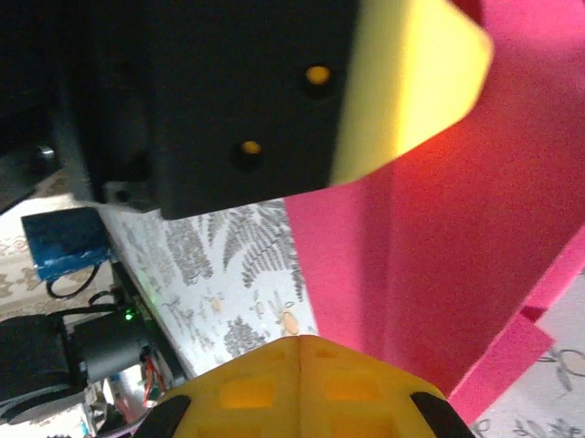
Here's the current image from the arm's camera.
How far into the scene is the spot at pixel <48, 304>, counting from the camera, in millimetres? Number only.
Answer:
636
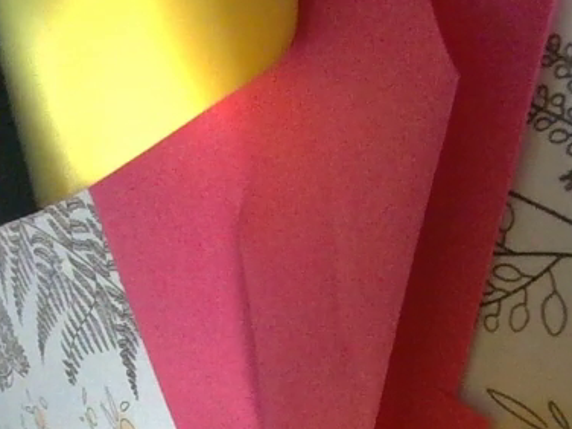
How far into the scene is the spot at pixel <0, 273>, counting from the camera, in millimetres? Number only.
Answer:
211
